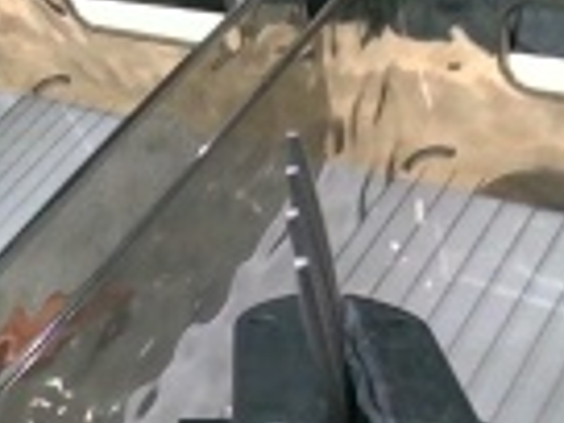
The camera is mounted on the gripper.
In this image, the depth of point 524,221 is roughly 28.5 centimeters.
In this image, the depth of point 109,101 is roughly 37.6 centimeters.
In this image, the depth of point 516,391 is roughly 24.2 centimeters.
In this image, the depth of point 433,362 is roughly 8.8 centimeters.
In this image, the depth of point 68,325 is roughly 19.3 centimeters.
In this image, the depth of point 72,10 is roughly 36.1 centimeters.
The estimated depth of point 60,51 from the camera is 37.7 centimeters.
